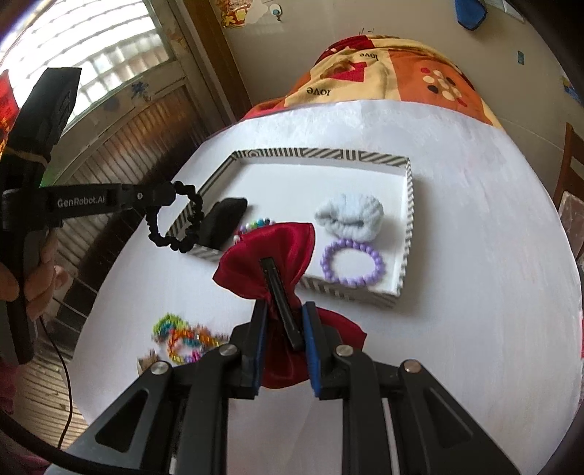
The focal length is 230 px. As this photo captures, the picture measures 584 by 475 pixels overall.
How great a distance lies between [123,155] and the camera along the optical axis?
1.423 feet

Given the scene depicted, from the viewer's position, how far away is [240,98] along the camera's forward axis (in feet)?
2.35

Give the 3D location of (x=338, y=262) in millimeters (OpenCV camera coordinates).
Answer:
(66, 15, 252)

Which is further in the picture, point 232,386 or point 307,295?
point 307,295

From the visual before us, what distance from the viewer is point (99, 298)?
0.34 meters

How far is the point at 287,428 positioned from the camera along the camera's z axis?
16.2cm

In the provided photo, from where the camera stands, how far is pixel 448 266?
208mm

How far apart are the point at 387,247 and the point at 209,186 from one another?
0.31 metres

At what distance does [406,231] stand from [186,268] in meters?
0.30

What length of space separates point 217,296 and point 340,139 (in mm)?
330

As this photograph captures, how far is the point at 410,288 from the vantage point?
21.1 centimetres

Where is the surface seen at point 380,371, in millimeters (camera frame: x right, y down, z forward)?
(36, 45, 68)

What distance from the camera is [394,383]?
61 mm

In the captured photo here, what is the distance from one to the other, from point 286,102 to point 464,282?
488 mm

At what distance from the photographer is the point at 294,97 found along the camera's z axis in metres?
0.43

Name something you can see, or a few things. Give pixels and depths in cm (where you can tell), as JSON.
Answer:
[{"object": "black scrunchie", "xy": [175, 219]}, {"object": "red bow", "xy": [272, 252], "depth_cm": 13.4}]

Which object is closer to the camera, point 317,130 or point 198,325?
point 198,325

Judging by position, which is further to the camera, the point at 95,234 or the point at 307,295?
the point at 95,234
